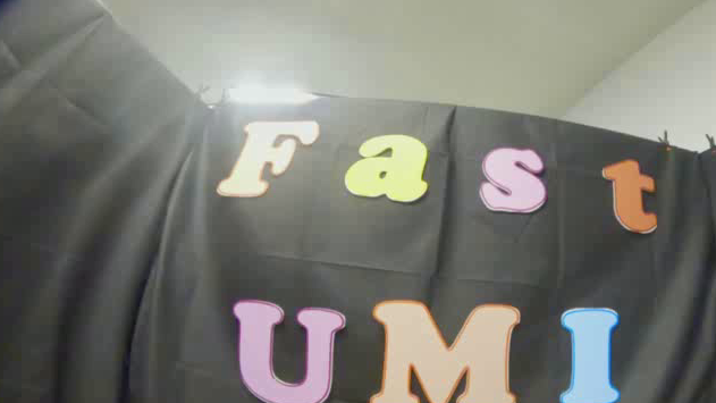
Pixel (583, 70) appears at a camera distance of 209.0cm.
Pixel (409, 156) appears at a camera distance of 111.3cm.
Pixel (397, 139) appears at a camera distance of 115.7cm.
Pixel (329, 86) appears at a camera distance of 271.8cm.
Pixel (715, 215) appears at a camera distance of 75.8cm.
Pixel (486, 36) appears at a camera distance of 208.1cm.
